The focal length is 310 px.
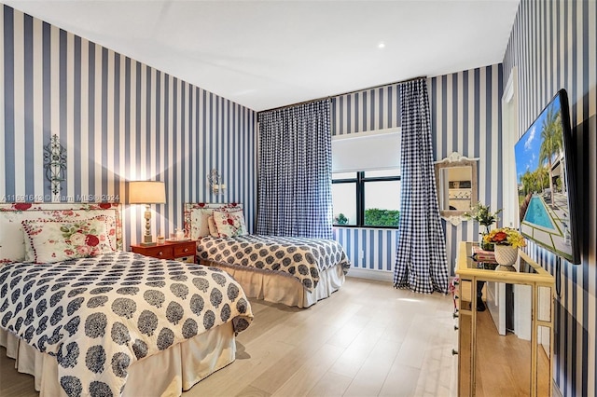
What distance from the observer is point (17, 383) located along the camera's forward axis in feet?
6.59

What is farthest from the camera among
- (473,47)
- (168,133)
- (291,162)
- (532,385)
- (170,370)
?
(291,162)

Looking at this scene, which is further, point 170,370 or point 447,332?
point 447,332

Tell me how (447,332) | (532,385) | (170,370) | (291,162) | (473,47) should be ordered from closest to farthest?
(532,385) < (170,370) < (447,332) < (473,47) < (291,162)

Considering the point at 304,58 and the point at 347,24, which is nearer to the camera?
the point at 347,24

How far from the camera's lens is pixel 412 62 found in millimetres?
3736

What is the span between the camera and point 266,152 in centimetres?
561

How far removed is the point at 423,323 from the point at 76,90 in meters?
4.27

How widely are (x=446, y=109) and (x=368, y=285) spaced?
2.65 meters

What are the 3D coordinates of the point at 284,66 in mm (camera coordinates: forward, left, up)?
(3842, 180, 1642)

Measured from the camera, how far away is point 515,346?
1.50 metres

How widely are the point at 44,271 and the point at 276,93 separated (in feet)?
12.1

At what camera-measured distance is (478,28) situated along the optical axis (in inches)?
118

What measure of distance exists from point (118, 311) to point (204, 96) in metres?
3.77

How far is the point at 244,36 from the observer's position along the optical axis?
3.15 m

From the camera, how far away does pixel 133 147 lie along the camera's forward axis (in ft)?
12.4

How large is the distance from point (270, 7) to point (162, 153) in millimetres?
2391

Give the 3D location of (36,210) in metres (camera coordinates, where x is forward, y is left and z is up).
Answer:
(2.91, 2.46, -0.11)

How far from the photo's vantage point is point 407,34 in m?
3.07

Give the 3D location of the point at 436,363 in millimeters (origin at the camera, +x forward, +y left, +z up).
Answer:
(2283, -1017, -1224)

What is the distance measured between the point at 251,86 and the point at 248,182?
1.72 meters

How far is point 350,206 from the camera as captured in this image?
5035mm
